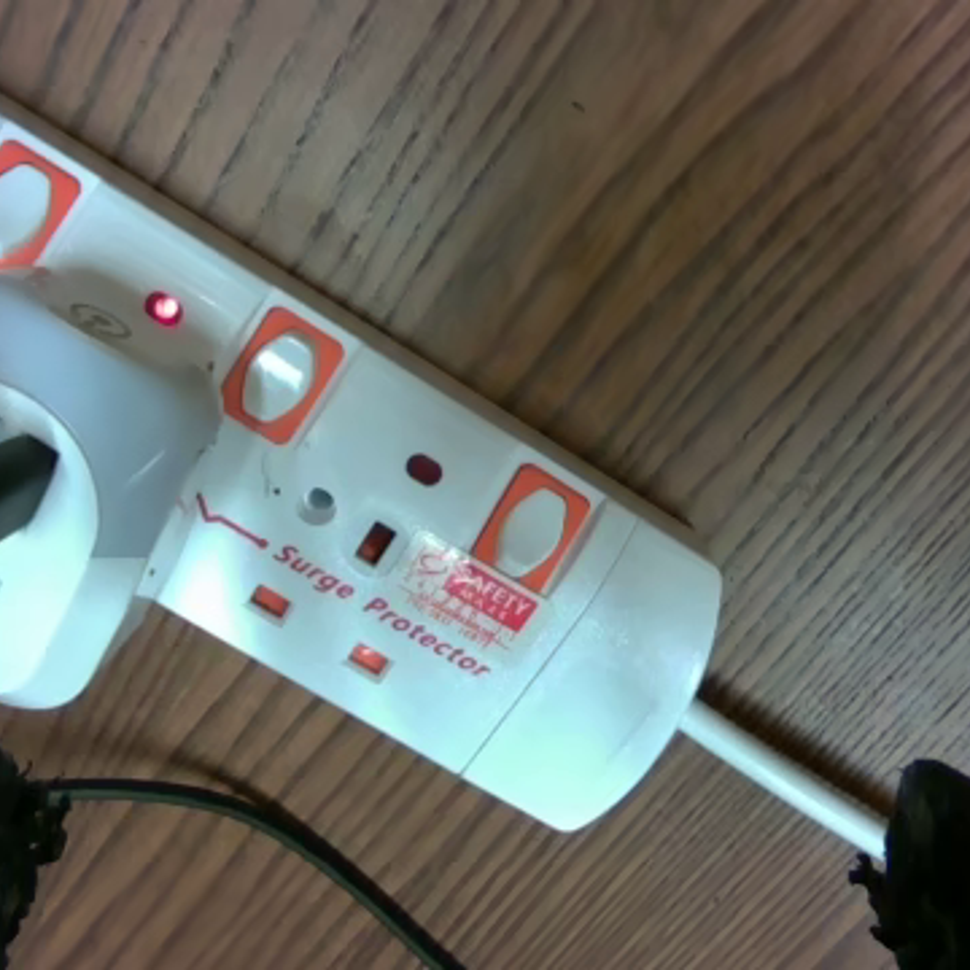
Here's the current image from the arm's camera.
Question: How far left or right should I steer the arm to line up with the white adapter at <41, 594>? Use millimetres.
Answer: 66 millimetres left.

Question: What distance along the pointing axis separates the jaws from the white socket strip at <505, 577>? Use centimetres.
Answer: 7.1 centimetres.

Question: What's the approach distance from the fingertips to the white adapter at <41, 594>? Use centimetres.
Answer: 4.2 centimetres.

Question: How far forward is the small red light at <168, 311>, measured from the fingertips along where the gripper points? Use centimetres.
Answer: 8.1 centimetres.

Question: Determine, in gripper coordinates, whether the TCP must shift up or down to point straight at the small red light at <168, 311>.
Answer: Up.

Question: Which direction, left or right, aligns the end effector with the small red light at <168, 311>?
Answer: Left.

